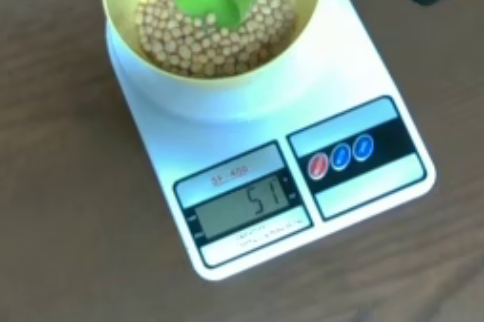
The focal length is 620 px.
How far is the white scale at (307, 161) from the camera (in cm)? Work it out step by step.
Actual span ≈ 15.0 cm
Edges: (150, 157), (381, 63)
Span in pixels = √((381 − 150)² + (157 − 63)²) = 249 px
Depth = focal length × actual span ÷ span in pixels = 620 × 15.0 ÷ 249 = 37.3 cm
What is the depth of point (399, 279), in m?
0.360
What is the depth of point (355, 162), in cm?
36.2
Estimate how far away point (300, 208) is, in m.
0.360
